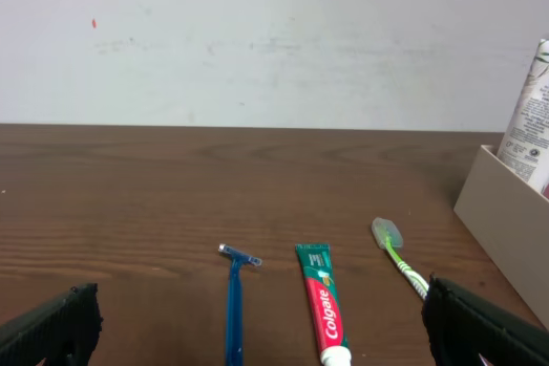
gripper tip distance to the toothpaste tube at (x=312, y=252):
256 millimetres.
the green toothbrush at (x=386, y=234) sideways distance from gripper:
143 millimetres right.
gripper advance to level with the blue razor:
199 millimetres.
left or right the blue razor:
Left.
